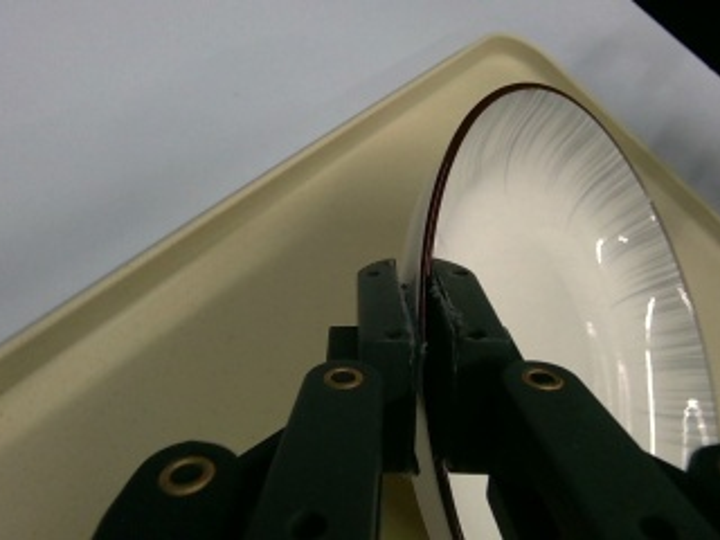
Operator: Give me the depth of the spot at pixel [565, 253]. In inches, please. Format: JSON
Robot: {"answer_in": 7.2}
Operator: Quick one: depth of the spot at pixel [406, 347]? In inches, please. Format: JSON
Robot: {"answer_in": 3.1}
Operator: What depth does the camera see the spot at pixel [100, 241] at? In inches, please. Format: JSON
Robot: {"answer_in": 6.6}
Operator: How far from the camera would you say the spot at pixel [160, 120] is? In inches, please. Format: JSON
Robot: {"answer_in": 7.8}
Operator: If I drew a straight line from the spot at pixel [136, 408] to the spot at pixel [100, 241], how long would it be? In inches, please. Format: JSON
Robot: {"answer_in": 2.3}
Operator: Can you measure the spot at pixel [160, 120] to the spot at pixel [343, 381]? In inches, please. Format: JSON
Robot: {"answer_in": 6.6}
